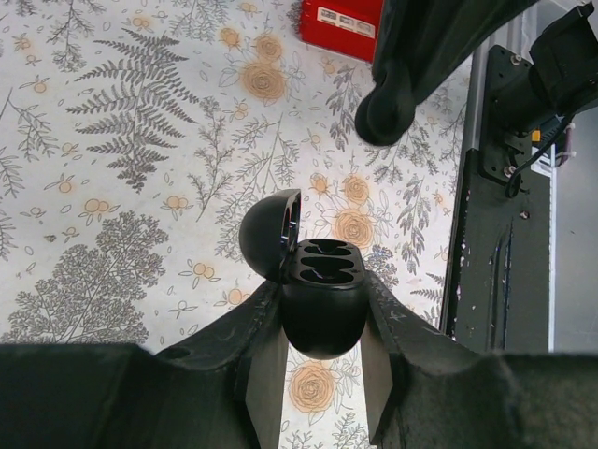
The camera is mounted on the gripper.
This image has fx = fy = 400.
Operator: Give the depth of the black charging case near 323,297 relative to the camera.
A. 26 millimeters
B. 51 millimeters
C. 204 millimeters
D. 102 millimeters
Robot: D.
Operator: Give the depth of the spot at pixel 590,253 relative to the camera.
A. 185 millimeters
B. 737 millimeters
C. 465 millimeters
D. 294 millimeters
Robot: C.
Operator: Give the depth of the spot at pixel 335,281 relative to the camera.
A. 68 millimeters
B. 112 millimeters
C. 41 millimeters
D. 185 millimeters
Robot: B.
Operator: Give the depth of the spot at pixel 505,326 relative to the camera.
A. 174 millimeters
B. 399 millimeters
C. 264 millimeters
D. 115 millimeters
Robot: B.
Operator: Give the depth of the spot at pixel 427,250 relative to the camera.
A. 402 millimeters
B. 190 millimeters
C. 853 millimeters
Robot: A.
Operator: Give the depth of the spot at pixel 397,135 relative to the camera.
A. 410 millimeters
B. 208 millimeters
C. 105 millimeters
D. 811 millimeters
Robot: C.
